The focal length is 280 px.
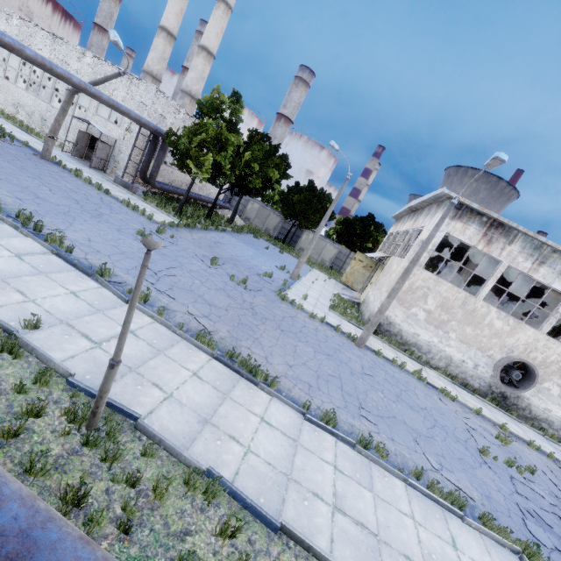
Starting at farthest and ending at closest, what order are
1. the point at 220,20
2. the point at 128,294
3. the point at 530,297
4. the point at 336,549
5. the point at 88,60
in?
the point at 220,20 > the point at 530,297 > the point at 88,60 > the point at 128,294 > the point at 336,549

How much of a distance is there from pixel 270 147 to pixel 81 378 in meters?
28.6

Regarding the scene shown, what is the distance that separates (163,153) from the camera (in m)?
22.8

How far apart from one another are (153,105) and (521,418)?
34468 millimetres

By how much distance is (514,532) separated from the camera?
6.91m

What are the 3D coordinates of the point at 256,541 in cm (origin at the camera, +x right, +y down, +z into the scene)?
(-37, 403, 434)

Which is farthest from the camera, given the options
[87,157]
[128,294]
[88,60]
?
[87,157]

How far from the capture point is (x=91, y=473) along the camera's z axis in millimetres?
4070

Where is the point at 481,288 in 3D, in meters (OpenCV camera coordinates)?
(12.69, 0.53, 17.69)

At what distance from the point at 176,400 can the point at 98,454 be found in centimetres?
184

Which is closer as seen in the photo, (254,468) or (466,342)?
(254,468)

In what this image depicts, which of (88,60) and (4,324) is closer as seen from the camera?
(4,324)

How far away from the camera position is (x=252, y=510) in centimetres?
465

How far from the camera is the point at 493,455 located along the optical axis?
11.3 meters

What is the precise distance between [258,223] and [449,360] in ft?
95.1

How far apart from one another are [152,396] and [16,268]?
523 centimetres

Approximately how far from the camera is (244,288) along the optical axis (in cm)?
1455

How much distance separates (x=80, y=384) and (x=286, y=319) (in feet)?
30.8

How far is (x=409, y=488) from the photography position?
712 cm

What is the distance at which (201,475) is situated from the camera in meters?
4.79

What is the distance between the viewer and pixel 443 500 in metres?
7.10

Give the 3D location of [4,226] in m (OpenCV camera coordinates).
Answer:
(-8.65, -1.69, 8.80)

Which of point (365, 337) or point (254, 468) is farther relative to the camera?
point (365, 337)
